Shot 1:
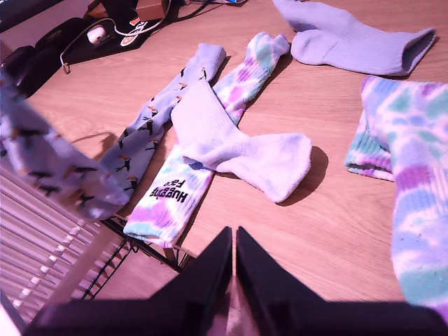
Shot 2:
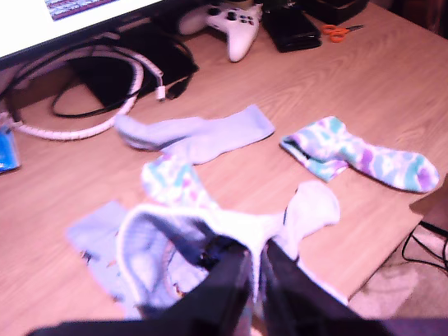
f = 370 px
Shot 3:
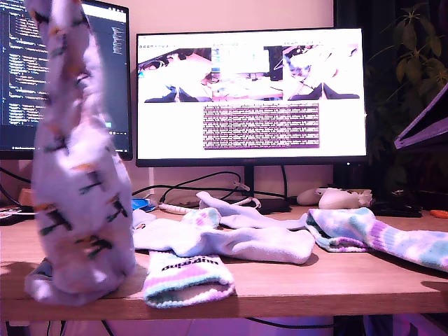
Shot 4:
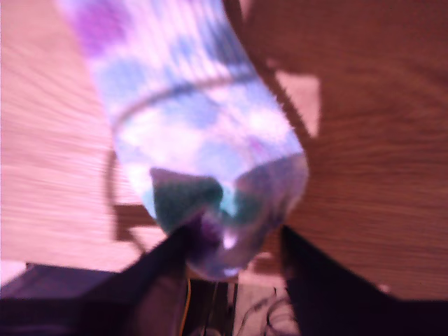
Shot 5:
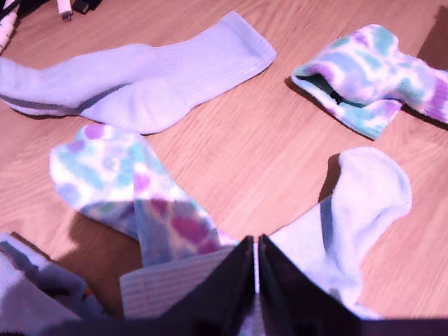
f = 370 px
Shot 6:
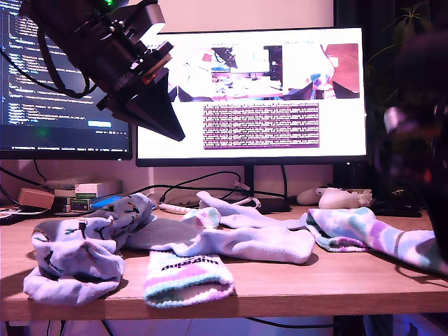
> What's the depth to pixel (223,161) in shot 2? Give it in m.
Close to 0.494 m.
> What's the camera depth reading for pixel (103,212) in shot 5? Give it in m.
Maybe 0.271 m.
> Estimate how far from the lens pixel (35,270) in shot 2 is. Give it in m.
It's 0.429 m away.
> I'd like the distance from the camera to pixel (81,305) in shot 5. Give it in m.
Pixel (81,305) in shot 5 sits about 0.242 m away.
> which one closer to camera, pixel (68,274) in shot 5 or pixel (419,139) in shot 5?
Pixel (68,274) in shot 5 is nearer.
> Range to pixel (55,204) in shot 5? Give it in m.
Roughly 0.281 m from the viewpoint.
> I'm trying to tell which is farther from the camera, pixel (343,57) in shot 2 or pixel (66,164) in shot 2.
Probably pixel (343,57) in shot 2.
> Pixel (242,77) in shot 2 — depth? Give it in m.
Pixel (242,77) in shot 2 sits about 0.615 m away.
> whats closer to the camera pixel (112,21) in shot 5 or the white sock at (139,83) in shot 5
The white sock at (139,83) in shot 5 is closer.
